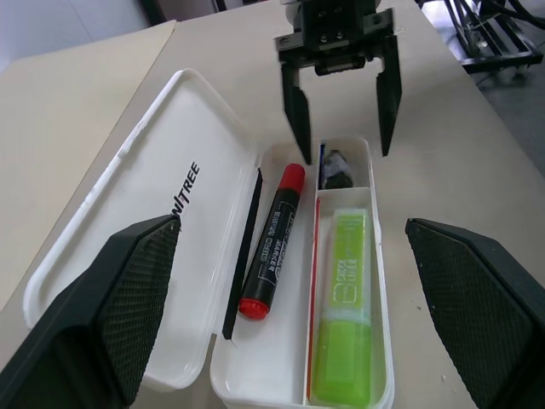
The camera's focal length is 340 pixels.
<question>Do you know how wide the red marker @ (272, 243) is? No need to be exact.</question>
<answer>2cm</answer>
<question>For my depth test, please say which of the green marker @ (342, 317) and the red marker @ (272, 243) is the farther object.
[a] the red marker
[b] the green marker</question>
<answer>a</answer>
